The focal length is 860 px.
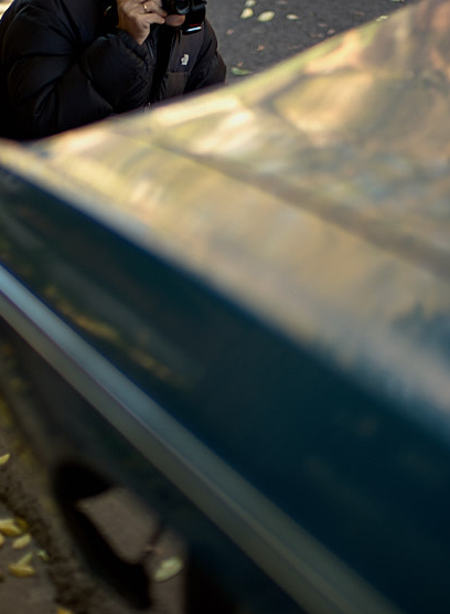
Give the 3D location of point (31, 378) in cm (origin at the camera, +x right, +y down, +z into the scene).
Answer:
(-38, 14, 169)

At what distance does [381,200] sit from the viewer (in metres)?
1.32

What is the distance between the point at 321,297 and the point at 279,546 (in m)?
0.33

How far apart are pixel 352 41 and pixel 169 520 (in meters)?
1.10

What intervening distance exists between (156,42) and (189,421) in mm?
1995

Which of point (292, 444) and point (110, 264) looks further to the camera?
point (110, 264)

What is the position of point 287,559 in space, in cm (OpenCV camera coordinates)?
(8, 32, 110)

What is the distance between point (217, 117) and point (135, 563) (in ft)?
3.25

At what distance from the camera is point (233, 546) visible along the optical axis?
120cm

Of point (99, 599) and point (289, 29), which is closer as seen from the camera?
point (99, 599)

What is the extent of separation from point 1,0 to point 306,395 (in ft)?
19.2

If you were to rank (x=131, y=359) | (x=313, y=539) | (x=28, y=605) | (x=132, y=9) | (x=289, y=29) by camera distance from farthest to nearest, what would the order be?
1. (x=289, y=29)
2. (x=132, y=9)
3. (x=28, y=605)
4. (x=131, y=359)
5. (x=313, y=539)

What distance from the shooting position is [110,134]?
5.56 feet

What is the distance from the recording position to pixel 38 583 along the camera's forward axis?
7.62ft

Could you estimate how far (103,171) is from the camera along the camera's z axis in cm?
156

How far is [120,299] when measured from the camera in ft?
4.51

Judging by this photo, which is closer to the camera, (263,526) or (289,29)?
(263,526)

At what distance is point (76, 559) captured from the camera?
2.38 metres

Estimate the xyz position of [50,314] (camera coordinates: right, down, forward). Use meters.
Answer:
(-0.31, 0.01, 1.53)

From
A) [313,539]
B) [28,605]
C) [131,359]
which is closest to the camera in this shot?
[313,539]

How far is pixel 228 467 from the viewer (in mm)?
1187

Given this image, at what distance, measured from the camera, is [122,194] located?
1.48 metres

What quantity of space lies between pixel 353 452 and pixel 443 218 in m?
0.41
